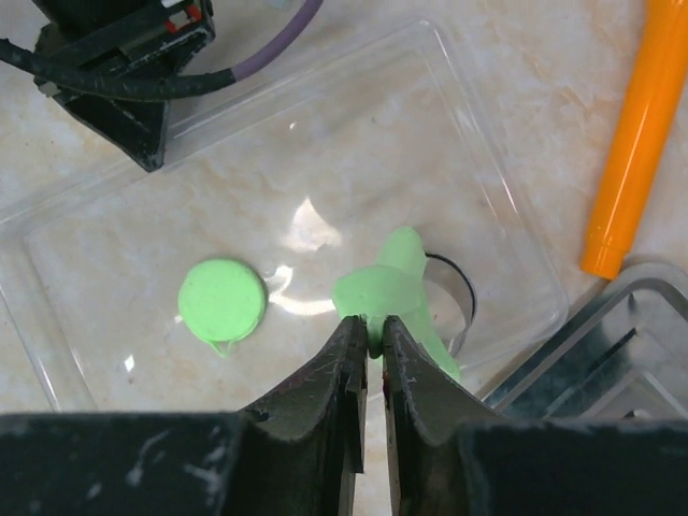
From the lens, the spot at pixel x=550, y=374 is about 13 inches away.
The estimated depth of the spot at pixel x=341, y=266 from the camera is 14 inches.
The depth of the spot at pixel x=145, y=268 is 15 inches.
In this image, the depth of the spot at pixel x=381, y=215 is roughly 14 inches.
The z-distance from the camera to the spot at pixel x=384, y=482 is 14 inches.
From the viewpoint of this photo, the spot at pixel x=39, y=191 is 15 inches away.
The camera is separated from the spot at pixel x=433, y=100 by 13 inches.
